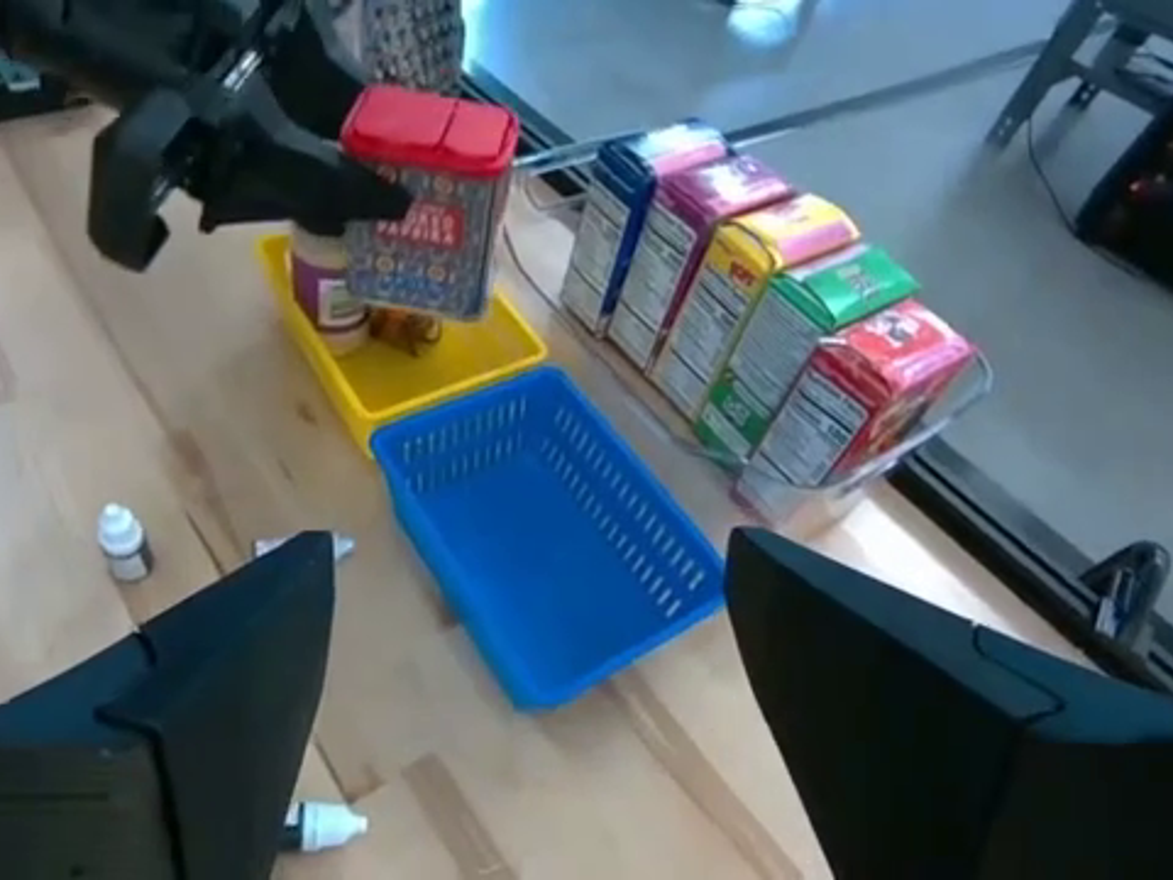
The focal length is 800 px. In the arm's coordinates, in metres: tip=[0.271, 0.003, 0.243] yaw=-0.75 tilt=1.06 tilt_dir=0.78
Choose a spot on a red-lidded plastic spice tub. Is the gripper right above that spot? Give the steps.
Red-lidded plastic spice tub: at (438, 143)
Where the gripper would land: below the picture
Error right in the picture ≈ -0.022 m
Error up in the picture ≈ 0.222 m
Picture right, in the arm's axes = (cos(yaw), sin(yaw)) = (cos(-0.75), sin(-0.75)) = (0.732, -0.682)
Picture up, in the arm's axes = (-sin(yaw), cos(yaw)) = (0.682, 0.732)
Move = error right · picture right + error up · picture up = -0.022 · (0.732, -0.682) + 0.222 · (0.682, 0.732) = (0.135, 0.178) m
Target = tip + move = (0.271, 0.003) + (0.135, 0.178) = (0.406, 0.181) m
Distance to move = √(0.135² + 0.178²) = 0.223 m
Lined up (within 0.02 m)? 0.223 ≥ 0.02, so no
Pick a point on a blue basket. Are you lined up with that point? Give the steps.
Blue basket: at (573, 563)
Where the gripper would land: below the picture
Error right in the picture ≈ 0.056 m
Error up in the picture ≈ 0.159 m
Picture right, in the arm's axes = (cos(yaw), sin(yaw)) = (cos(-0.75), sin(-0.75)) = (0.732, -0.682)
Picture up, in the arm's axes = (-sin(yaw), cos(yaw)) = (0.682, 0.732)
Move = error right · picture right + error up · picture up = 0.056 · (0.732, -0.682) + 0.159 · (0.682, 0.732) = (0.149, 0.078) m
Target = tip + move = (0.271, 0.003) + (0.149, 0.078) = (0.420, 0.081) m
Distance to move = √(0.149² + 0.078²) = 0.168 m
Lined up (within 0.02 m)? 0.168 ≥ 0.02, so no
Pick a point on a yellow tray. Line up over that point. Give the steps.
Yellow tray: at (384, 382)
Where the gripper would land: below the picture
Error right in the picture ≈ -0.049 m
Error up in the picture ≈ 0.271 m
Picture right, in the arm's axes = (cos(yaw), sin(yaw)) = (cos(-0.75), sin(-0.75)) = (0.732, -0.682)
Picture up, in the arm's axes = (-sin(yaw), cos(yaw)) = (0.682, 0.732)
Move = error right · picture right + error up · picture up = -0.049 · (0.732, -0.682) + 0.271 · (0.682, 0.732) = (0.149, 0.232) m
Target = tip + move = (0.271, 0.003) + (0.149, 0.232) = (0.420, 0.235) m
Distance to move = √(0.149² + 0.232²) = 0.276 m
Lined up before the move (within 0.02 m)? 0.276 ≥ 0.02, so no
